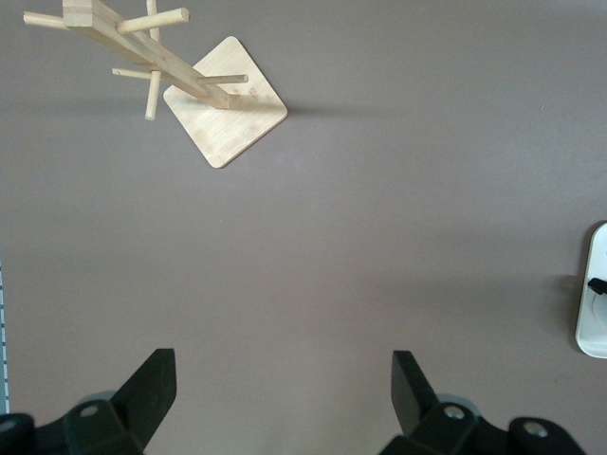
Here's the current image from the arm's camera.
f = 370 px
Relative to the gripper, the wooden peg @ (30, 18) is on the left.
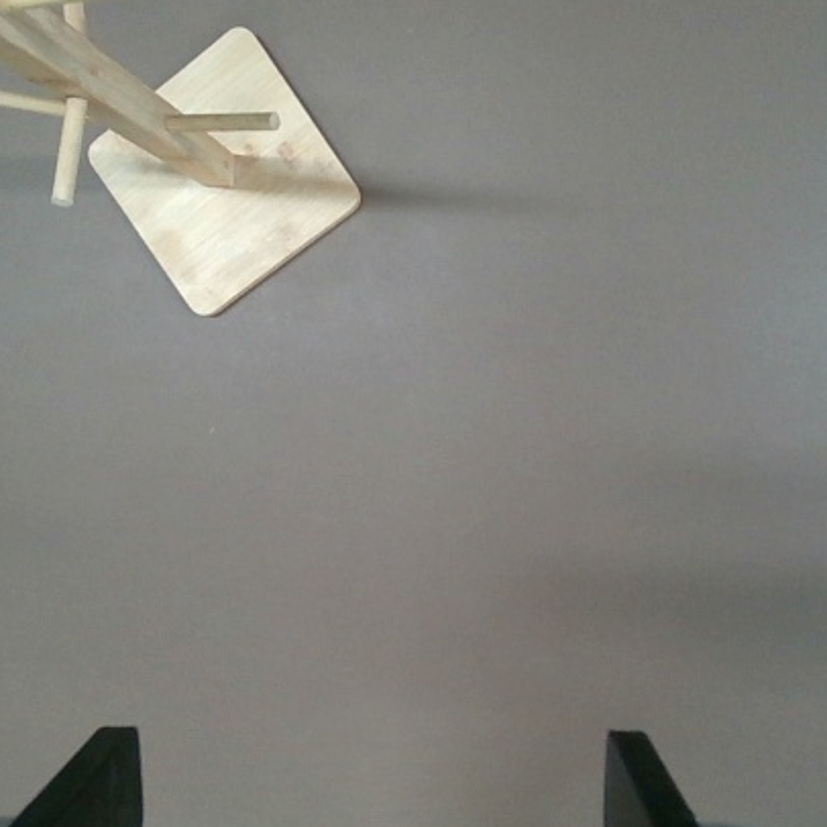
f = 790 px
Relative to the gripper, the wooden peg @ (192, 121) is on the left.
